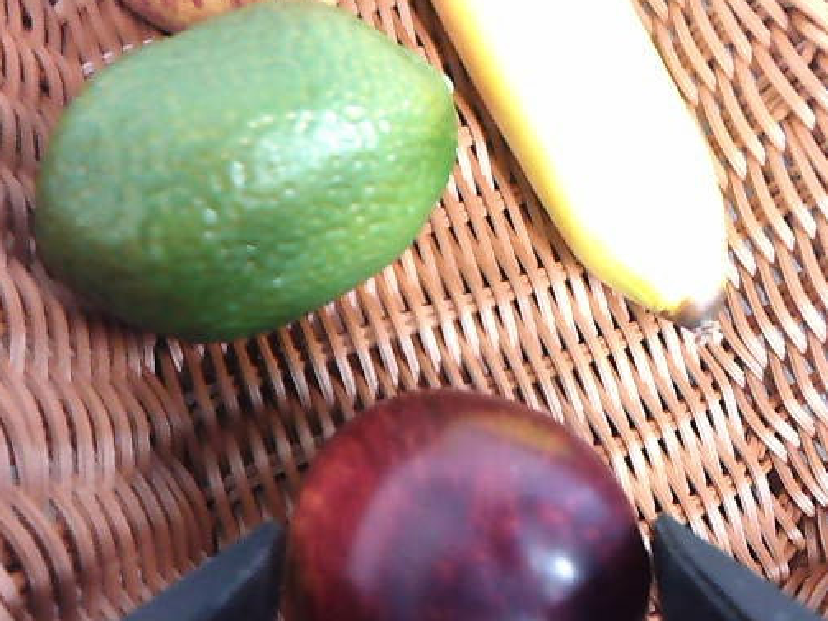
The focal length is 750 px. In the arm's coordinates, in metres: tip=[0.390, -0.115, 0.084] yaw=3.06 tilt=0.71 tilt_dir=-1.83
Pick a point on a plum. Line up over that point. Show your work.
Plum: pixel (466, 565)
Where the gripper would land: (476, 539)
Error right in the picture ≈ -0.004 m
Error up in the picture ≈ -0.004 m
Picture right, in the arm's axes = (cos(yaw), sin(yaw)) = (cos(3.06), sin(3.06)) = (-0.997, 0.082)
Picture up, in the arm's axes = (-sin(yaw), cos(yaw)) = (-0.082, -0.997)
Move = error right * picture right + error up * picture up = -0.004 * (-0.997, 0.082) + (-0.004) * (-0.082, -0.997) = (0.004, 0.004) m
Goal = tip + move = (0.390, -0.115) + (0.004, 0.004) = (0.394, -0.111) m
Length of the move = sqrt(0.004^2 + 0.004^2) = 0.006 m
Lined up before the move (within 0.02 m)? 0.006 < 0.02, so yes
